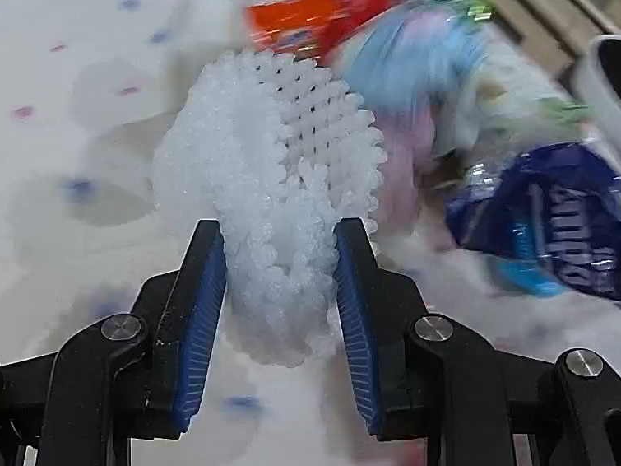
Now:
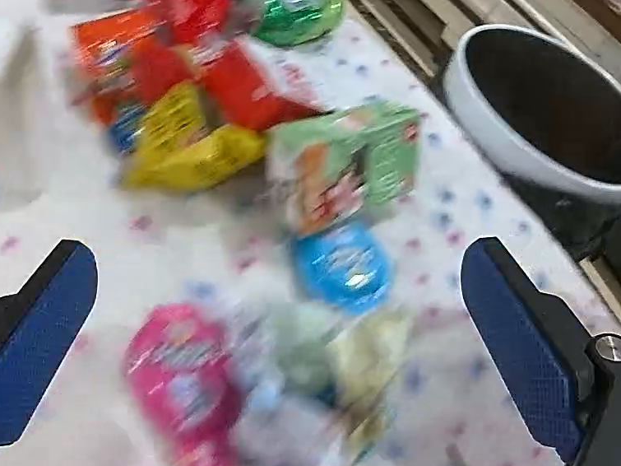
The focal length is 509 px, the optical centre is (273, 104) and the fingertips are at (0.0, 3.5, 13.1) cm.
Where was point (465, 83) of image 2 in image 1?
[599, 87]
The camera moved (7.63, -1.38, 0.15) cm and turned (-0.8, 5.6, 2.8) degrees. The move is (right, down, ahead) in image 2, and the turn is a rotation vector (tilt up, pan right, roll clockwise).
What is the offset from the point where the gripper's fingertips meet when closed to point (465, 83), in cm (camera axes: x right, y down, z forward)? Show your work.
In image 1: (599, 87)
Lens distortion: too large to triangulate
Estimated depth ≈ 35.2 cm
Right of the camera ≈ 14.0 cm
Down from the camera ≈ -1.6 cm
Offset = (right, down, depth) − fingertips = (14.0, -1.6, 35.2) − (0.0, 3.5, 13.1) = (14.0, -5.1, 22.1) cm
If I closed now, would that point be between the fingertips? no
